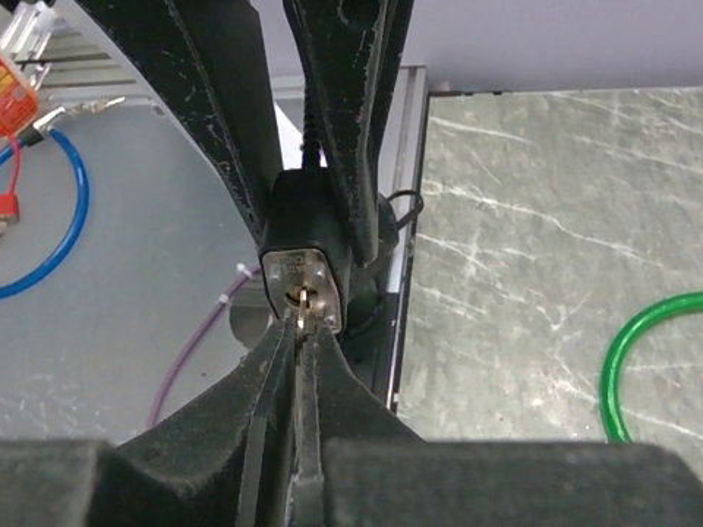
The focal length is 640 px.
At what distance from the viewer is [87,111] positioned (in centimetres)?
75.2

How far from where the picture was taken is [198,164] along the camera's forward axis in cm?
67.1

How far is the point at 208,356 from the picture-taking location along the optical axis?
0.546 m

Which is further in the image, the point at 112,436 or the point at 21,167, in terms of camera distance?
the point at 21,167

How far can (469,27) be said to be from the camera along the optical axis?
0.627 meters

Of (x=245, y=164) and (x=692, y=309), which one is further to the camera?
(x=692, y=309)

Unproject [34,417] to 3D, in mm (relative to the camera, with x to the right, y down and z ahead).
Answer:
(-279, 136, 546)

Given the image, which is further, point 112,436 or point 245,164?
point 112,436

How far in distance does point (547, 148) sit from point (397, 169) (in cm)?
14.1

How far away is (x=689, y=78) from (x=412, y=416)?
43.5 cm

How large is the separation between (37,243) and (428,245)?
0.405 m

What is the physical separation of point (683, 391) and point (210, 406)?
463 millimetres

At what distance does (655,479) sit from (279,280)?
12.2 centimetres

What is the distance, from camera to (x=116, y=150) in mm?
708

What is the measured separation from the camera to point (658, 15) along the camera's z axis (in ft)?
1.927

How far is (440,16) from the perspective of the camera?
0.623 meters

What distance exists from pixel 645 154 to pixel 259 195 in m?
0.520

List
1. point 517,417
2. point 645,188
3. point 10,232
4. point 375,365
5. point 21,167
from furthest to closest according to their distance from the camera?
point 21,167 → point 10,232 → point 645,188 → point 375,365 → point 517,417

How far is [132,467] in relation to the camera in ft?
0.130

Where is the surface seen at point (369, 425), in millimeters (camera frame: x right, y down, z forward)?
(2, 22, 86)

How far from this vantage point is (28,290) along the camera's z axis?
0.623 metres

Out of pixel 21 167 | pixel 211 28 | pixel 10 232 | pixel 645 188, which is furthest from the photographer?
pixel 21 167

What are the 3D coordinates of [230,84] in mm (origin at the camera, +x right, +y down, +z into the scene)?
(-28, -41, 144)
